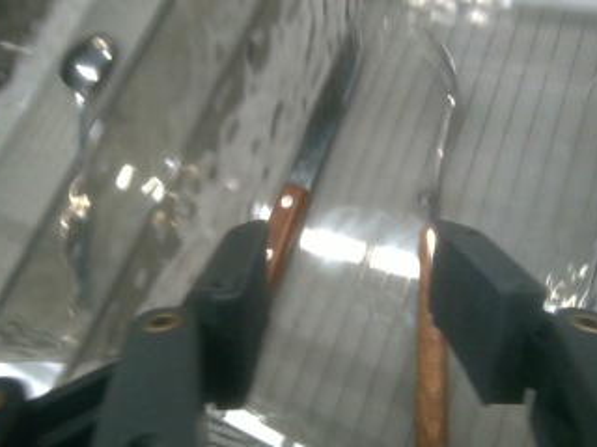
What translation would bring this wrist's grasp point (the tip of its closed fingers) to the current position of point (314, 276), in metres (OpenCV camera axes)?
(-0.005, 0.019, 0.081)

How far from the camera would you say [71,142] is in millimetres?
258

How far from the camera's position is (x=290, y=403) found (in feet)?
0.584

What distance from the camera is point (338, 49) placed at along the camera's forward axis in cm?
23.0

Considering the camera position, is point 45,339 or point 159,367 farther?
point 45,339

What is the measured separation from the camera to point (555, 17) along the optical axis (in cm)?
20.9

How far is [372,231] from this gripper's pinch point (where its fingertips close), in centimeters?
8.5

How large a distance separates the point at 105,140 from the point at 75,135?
0.124m

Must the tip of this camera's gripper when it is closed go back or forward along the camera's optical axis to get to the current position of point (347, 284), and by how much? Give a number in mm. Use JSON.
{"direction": "forward", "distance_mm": 77}

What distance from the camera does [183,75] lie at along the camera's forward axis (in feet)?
0.611

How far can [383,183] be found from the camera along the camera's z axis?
0.201 meters

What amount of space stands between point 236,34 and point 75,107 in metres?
0.126

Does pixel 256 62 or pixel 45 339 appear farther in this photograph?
pixel 256 62

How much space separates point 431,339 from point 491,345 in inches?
3.99

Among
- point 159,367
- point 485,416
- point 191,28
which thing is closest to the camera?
point 159,367

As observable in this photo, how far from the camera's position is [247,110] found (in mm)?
236

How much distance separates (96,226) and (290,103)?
0.122 meters

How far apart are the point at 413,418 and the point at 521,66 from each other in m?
0.180

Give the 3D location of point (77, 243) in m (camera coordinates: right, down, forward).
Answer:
(-0.086, 0.008, 0.160)

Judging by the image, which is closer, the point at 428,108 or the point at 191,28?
the point at 191,28

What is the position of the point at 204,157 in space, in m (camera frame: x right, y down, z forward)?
(-0.050, -0.036, 0.221)

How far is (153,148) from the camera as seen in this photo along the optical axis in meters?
0.182

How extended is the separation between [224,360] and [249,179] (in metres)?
0.154

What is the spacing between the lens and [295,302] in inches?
7.54

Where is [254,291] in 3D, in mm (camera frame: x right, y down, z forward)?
(-9, 14, 83)

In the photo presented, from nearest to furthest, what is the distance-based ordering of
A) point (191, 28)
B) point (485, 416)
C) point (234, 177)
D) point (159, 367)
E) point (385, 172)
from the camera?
point (159, 367) → point (485, 416) → point (191, 28) → point (385, 172) → point (234, 177)

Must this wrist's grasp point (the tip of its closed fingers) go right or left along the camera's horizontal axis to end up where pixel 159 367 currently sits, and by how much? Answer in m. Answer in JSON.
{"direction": "left", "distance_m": 0.033}
